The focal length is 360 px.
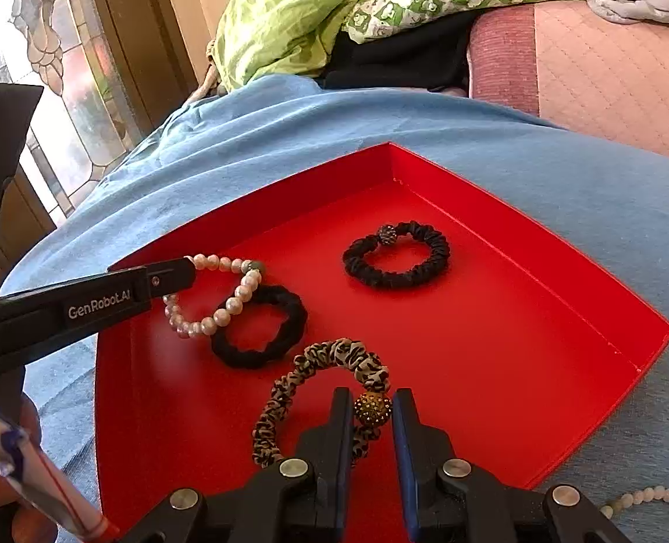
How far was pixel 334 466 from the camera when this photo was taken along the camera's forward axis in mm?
77

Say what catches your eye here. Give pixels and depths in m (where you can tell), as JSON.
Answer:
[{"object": "small bead", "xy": [388, 236], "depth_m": 0.212}, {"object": "leopard-print hair tie", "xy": [316, 364]}]

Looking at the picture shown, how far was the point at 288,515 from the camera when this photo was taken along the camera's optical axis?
6.4cm

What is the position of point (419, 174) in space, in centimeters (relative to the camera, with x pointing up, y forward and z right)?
(7.1, 24.4, 5.9)

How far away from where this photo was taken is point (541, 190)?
0.241 m

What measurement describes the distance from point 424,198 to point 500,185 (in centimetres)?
6.6

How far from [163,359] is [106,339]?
0.037 meters

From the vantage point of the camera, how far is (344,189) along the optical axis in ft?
0.889

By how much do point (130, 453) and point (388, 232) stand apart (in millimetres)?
187

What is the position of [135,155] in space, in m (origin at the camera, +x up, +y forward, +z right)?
(0.219, 0.562, -0.368)

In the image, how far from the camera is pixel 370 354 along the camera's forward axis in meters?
0.129

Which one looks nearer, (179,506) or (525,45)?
(179,506)

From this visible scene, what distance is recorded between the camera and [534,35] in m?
0.328

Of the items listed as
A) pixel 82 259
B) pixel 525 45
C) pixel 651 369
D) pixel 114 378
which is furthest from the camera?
pixel 525 45

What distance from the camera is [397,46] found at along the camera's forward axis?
46.1cm

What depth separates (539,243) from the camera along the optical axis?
161 millimetres

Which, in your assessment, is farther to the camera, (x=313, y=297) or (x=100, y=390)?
(x=313, y=297)

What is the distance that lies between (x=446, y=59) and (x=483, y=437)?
1.720 feet
